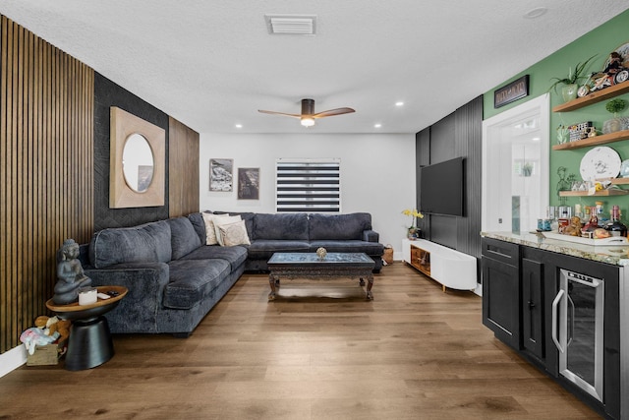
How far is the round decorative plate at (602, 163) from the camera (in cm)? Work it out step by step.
Edge pixels: (579, 164), (621, 164)
Physical size ~ 31.0 cm
Size in pixels = 621 - 579 = 42 px
Focal length ~ 300 px
Depth = focal length * physical size / size in pixels = 300 * 31.0 / 42 = 221.4 cm
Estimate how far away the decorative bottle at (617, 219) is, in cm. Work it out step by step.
Edge pixels: (612, 205), (625, 236)
Physical size ~ 22.6 cm
Size in pixels = sqrt((625 - 612)**2 + (236 - 205)**2) = 34 px
Depth = focal length * physical size / size in pixels = 300 * 22.6 / 34 = 199.4 cm
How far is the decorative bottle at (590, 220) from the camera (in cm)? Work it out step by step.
Edge pixels: (589, 206), (589, 231)
Physical size ~ 18.2 cm
Size in pixels = 231 - 206 = 25 px
Depth = focal length * physical size / size in pixels = 300 * 18.2 / 25 = 218.4 cm
